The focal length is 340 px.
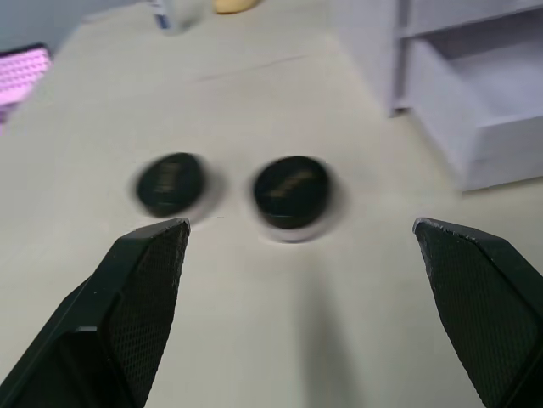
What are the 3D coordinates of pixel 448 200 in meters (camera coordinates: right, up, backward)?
(0.111, 0.001, -0.205)

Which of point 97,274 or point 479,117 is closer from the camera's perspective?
point 97,274

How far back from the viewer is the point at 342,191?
0.23 metres

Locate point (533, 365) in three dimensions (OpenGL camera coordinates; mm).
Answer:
(46, -28, -57)

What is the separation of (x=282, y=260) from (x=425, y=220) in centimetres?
11.8

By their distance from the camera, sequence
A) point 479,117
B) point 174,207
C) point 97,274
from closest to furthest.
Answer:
point 97,274 < point 479,117 < point 174,207

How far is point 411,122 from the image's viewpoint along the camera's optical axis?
265 mm

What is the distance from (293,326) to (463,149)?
0.14 metres

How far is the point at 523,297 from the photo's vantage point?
5.9cm

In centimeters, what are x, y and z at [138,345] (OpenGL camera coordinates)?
(-2.5, -2.8, -6.5)

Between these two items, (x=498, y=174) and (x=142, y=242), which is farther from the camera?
(x=498, y=174)

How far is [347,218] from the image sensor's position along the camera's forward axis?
21.7 centimetres

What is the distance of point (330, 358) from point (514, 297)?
11.6 centimetres

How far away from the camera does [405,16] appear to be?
0.22m

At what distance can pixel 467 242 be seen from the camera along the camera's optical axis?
75 millimetres

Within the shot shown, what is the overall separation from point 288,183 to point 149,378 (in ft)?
0.51

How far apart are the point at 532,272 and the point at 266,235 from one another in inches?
6.53

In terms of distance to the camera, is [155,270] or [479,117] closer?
[155,270]

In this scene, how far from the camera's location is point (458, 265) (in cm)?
7.9

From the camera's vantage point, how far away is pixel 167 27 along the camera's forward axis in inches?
19.50

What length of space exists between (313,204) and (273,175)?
3.7 cm

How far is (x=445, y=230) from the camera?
0.09 metres

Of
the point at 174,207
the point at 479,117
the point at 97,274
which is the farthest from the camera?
the point at 174,207
